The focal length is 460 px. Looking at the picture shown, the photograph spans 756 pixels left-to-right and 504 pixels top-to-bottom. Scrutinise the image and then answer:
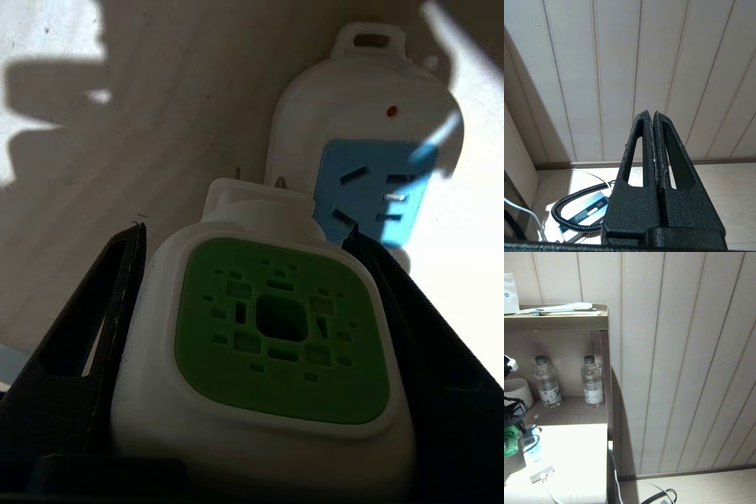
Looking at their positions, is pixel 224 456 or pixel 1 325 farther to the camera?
pixel 1 325

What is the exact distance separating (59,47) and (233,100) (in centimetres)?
5.3

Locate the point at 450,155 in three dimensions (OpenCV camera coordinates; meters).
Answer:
(0.062, -0.030, 0.152)

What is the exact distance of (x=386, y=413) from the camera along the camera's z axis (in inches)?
2.99

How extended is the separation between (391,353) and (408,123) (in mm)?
79

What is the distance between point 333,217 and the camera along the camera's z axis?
15.3 cm

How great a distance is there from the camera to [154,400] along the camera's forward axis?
0.231ft

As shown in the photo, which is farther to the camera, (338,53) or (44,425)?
(338,53)

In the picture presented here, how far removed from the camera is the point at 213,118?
0.146 m

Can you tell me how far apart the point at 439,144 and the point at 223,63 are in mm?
70

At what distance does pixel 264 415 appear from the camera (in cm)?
6.9

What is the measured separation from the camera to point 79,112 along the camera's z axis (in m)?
0.135

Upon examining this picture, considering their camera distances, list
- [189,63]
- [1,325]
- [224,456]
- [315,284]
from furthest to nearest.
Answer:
[1,325] > [189,63] > [315,284] > [224,456]

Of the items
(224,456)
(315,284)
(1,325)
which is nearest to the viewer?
(224,456)

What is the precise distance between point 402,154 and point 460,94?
0.035 m

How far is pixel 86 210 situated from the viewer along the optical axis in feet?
0.501

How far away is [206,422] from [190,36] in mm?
110

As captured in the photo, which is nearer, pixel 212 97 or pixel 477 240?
pixel 212 97

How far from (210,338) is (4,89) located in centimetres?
10.4

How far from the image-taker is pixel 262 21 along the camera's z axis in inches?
5.29

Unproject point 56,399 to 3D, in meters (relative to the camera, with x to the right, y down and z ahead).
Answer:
(-0.034, 0.026, 0.075)

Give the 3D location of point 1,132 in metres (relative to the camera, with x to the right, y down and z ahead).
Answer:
(-0.077, -0.037, 0.133)

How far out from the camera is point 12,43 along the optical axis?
122mm
